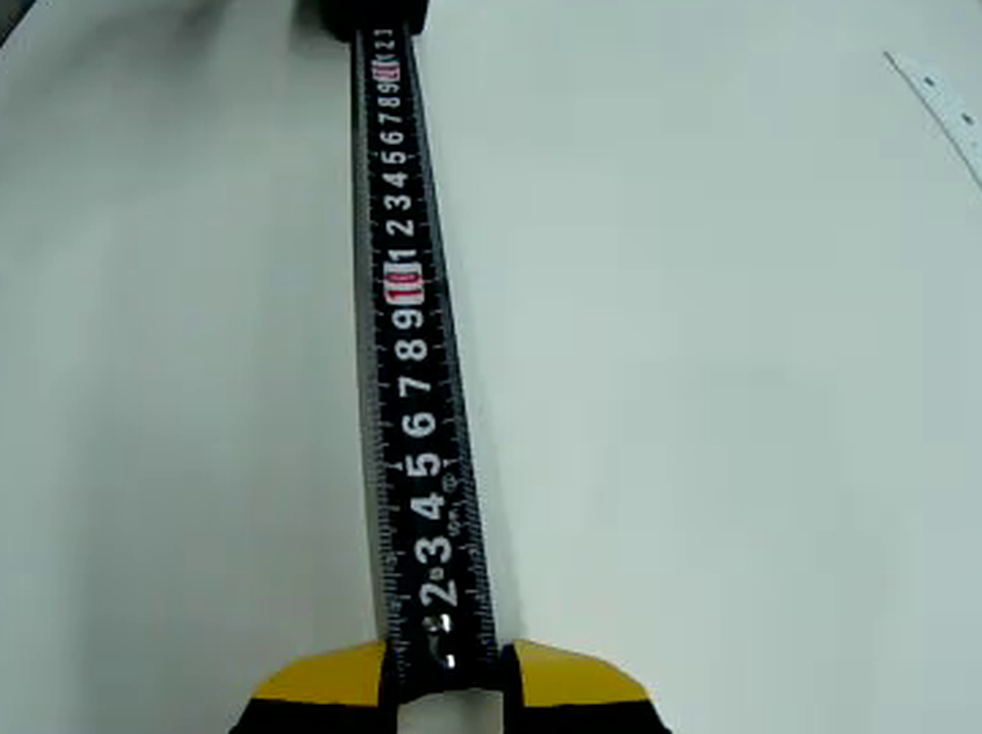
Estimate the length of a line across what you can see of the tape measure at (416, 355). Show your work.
True size ~ 2.4 cm
Endpoints: (361, 363), (456, 350)
Size in the image = sqrt((456 - 361)**2 + (363 - 350)**2) = 96 px
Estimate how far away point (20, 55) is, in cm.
24.2
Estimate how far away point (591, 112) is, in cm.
20.0
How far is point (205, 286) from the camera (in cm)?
16.8
